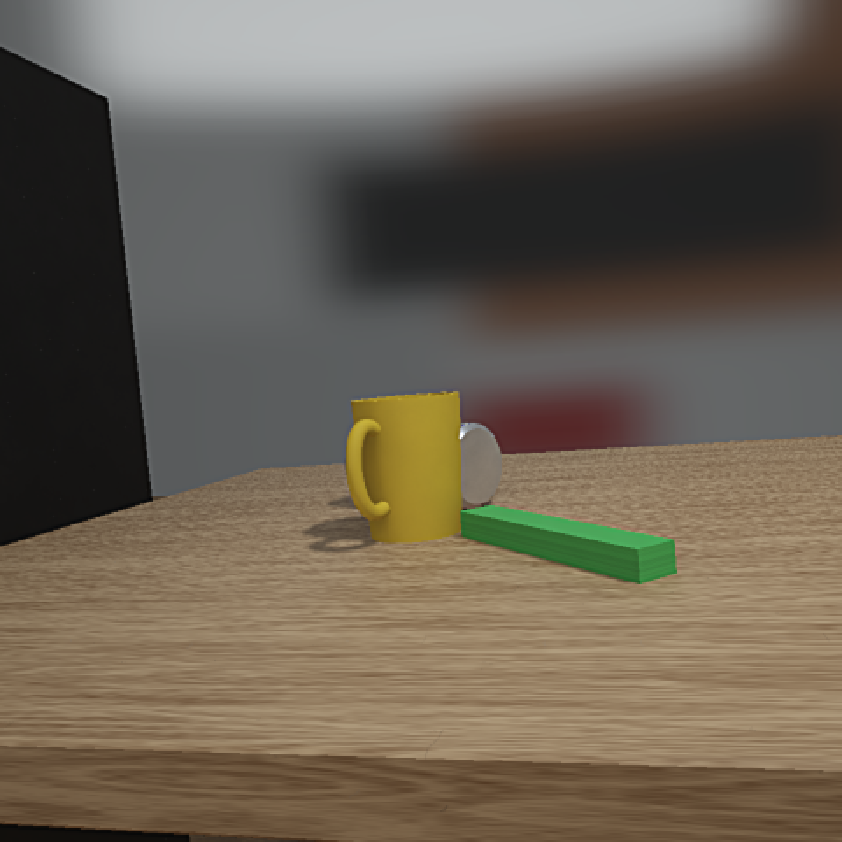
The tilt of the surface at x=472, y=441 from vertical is 1°.
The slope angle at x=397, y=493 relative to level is 86°.
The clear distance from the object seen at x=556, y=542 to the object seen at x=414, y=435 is 8 mm.
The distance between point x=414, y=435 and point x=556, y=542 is 122 mm.
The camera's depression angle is 4°.
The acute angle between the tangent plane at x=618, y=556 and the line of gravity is 0°.
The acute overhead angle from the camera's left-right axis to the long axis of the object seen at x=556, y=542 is 61°.
